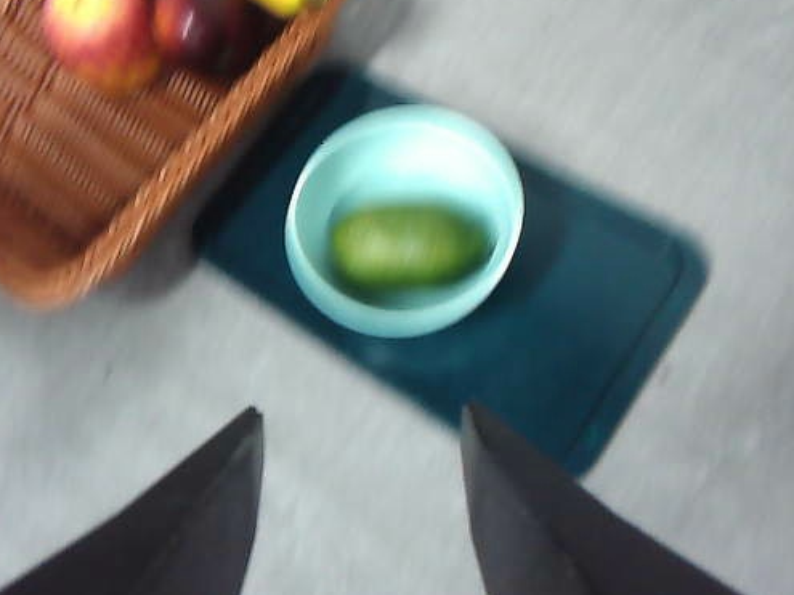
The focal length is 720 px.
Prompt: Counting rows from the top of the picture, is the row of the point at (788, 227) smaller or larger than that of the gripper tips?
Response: Smaller

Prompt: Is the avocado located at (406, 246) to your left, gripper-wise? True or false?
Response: False

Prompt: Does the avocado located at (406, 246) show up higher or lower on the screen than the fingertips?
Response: Higher

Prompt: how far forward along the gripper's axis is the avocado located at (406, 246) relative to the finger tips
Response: Roughly 23.9 centimeters

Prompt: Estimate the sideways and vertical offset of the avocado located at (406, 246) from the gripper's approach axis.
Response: 2.4 centimeters right; 5.6 centimeters down

